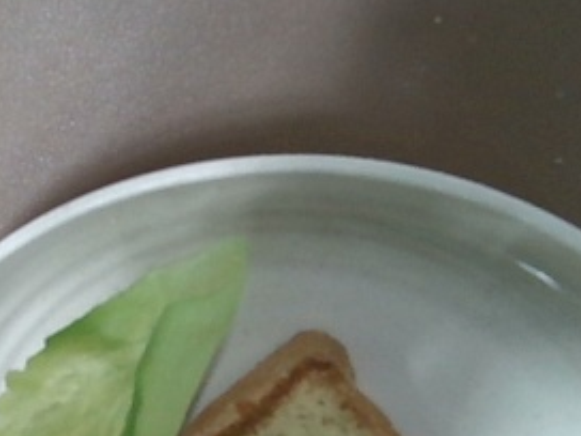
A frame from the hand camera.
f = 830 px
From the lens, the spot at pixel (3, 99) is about 17 cm away.
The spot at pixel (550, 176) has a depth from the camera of 18 cm.
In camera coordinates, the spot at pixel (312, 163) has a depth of 15 cm.
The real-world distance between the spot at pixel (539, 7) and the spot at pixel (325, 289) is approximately 7 cm.
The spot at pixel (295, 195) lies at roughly 16 cm from the camera.
